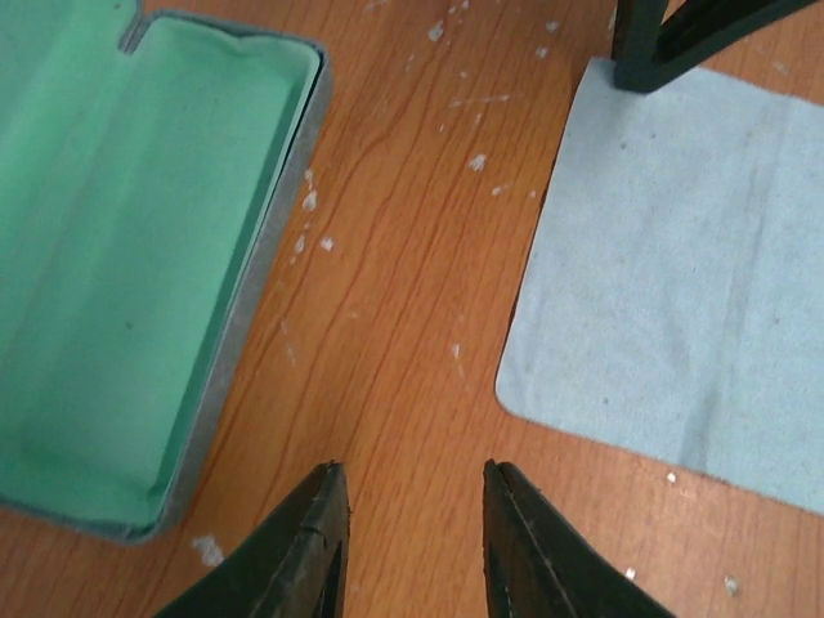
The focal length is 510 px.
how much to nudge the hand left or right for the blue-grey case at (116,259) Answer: 9.8 cm left
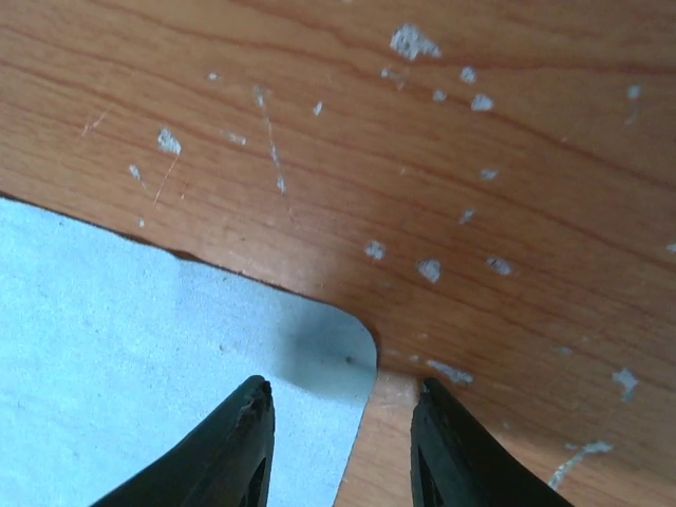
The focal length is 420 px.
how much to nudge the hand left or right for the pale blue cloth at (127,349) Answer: 6.1 cm left
